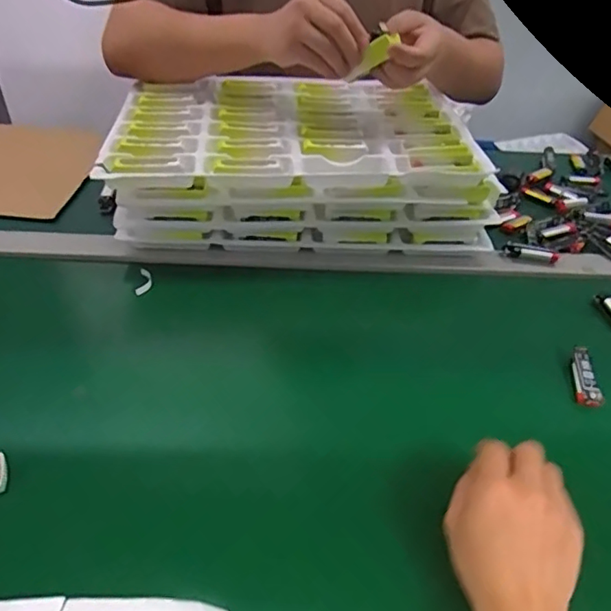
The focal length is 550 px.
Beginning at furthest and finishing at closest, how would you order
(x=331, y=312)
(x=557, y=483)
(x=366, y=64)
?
1. (x=331, y=312)
2. (x=366, y=64)
3. (x=557, y=483)

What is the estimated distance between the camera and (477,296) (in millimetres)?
698

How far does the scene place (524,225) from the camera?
2.398ft

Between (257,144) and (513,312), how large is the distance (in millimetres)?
375

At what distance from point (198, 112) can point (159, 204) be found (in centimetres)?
17.5

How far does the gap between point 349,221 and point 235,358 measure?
0.25m

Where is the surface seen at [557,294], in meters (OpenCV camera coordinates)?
(0.305, -0.014, 0.667)

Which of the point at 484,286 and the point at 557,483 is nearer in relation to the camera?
the point at 557,483

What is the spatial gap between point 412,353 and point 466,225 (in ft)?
0.59

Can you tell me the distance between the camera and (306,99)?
0.77m

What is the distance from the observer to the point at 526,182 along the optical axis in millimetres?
808

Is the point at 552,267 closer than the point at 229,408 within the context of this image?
Yes

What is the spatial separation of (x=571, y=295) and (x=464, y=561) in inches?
15.89

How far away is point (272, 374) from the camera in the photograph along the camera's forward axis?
0.77m

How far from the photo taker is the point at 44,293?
696 millimetres

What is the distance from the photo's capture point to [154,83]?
79.0cm

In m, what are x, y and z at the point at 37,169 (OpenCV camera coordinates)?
(-0.507, -0.256, 1.042)

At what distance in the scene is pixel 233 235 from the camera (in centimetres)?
66.9

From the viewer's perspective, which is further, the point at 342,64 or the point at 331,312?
the point at 331,312

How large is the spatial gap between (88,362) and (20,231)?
0.19 m

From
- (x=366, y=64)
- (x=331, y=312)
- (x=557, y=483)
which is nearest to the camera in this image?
(x=557, y=483)

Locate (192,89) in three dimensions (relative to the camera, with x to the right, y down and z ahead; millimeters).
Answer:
(-160, -305, 778)

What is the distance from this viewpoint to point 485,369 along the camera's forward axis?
2.329ft
